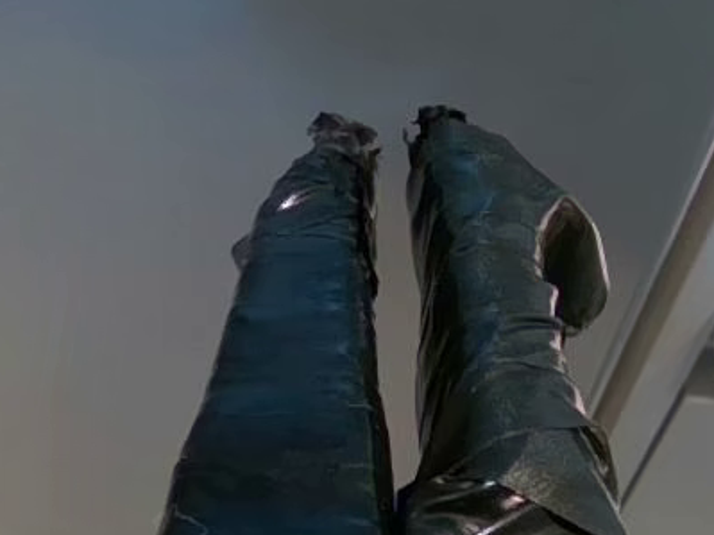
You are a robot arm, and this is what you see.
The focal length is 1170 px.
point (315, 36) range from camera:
19.8cm
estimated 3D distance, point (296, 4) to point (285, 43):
0.9cm
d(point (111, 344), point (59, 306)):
1.7cm
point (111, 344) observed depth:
28.0cm
